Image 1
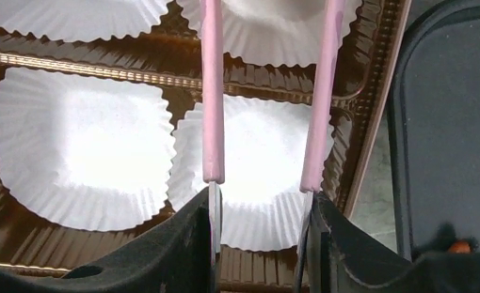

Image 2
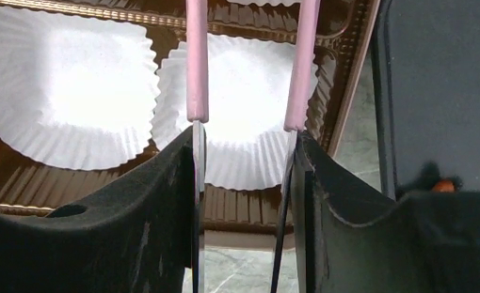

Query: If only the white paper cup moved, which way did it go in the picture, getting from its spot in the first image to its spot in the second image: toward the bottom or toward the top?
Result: Toward the top.
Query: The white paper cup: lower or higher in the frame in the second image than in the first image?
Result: Higher.
